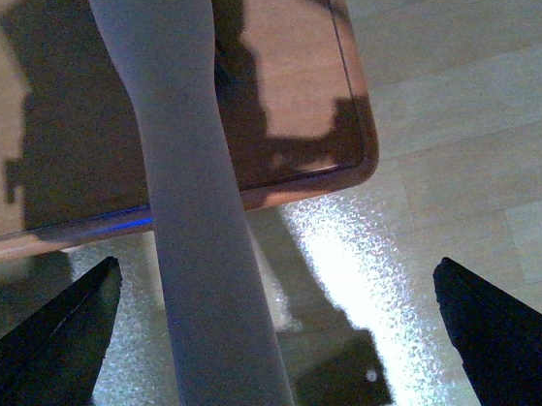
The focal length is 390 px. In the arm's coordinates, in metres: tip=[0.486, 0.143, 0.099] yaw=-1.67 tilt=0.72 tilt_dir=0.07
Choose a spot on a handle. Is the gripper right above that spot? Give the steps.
Handle: pixel (196, 201)
Going straight down, the gripper lands at: (293, 261)
Error right in the image ≈ -0.022 m
Error up in the image ≈ 0.019 m
Image right, in the arm's axes = (cos(yaw), sin(yaw)) = (cos(-1.67), sin(-1.67)) = (-0.099, -0.995)
Image up, in the arm's axes = (-sin(yaw), cos(yaw)) = (0.995, -0.099)
Move = error right * image right + error up * image up = -0.022 * (-0.099, -0.995) + 0.019 * (0.995, -0.099) = (0.021, 0.020) m
Target = tip + move = (0.486, 0.143) + (0.021, 0.020) = (0.507, 0.163) m
Length of the move = sqrt(0.021^2 + 0.020^2) = 0.029 m
Lined up (within 0.02 m)? 0.029 >= 0.02, so no
